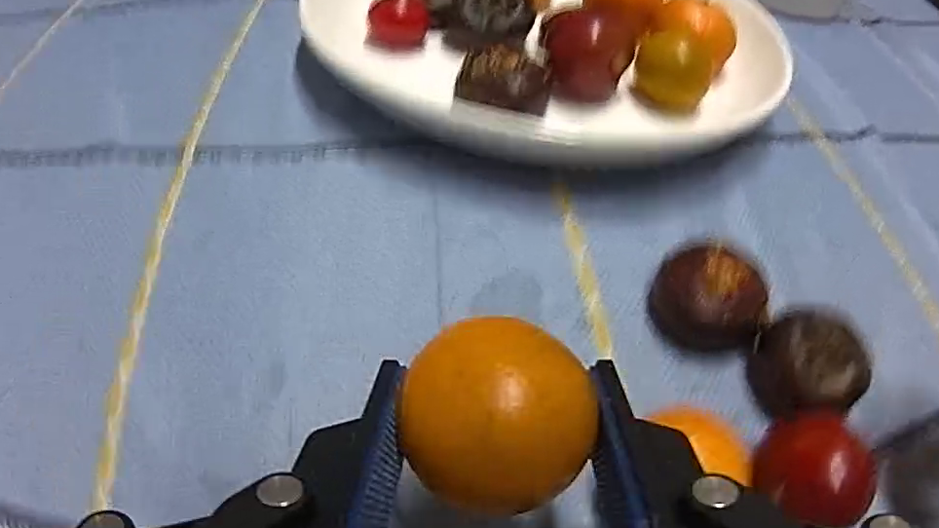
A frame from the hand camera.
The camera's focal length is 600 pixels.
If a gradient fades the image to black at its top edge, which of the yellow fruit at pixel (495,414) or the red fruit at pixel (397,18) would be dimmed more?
the red fruit
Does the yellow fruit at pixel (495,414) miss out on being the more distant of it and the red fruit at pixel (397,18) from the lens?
yes
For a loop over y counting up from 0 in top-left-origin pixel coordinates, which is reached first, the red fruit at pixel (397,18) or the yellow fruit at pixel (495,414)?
the red fruit
